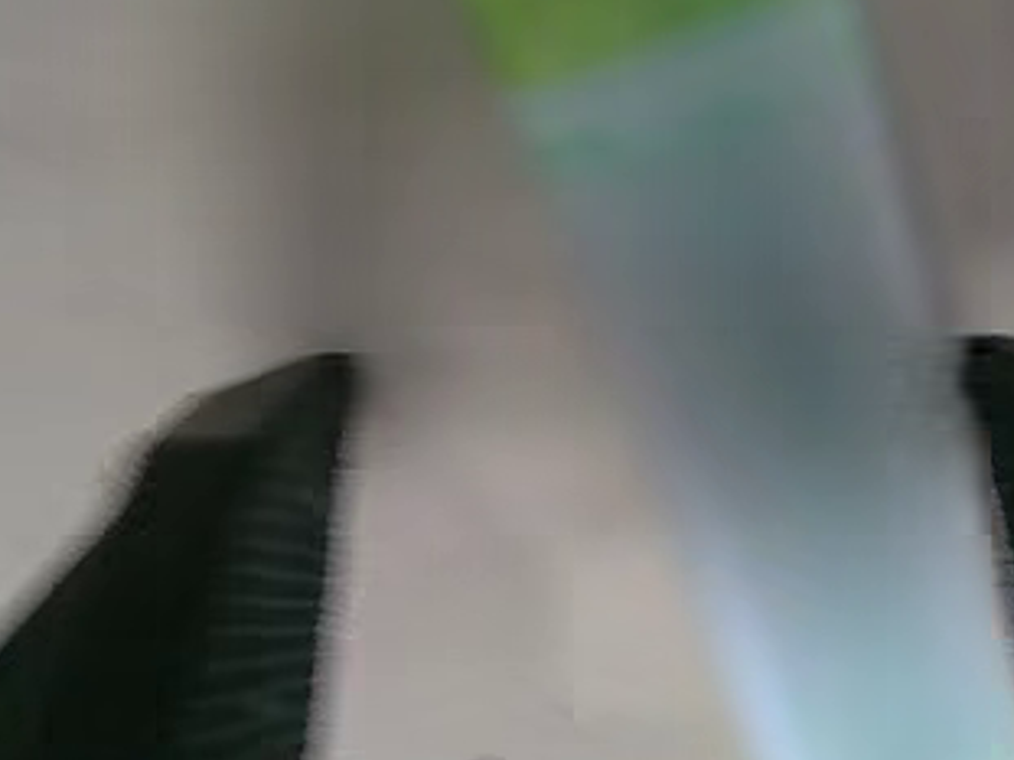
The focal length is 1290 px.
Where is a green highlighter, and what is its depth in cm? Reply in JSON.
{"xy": [839, 438], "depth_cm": 10.6}
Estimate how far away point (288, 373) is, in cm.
9.3
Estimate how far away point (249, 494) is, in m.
0.07
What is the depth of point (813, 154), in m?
0.10
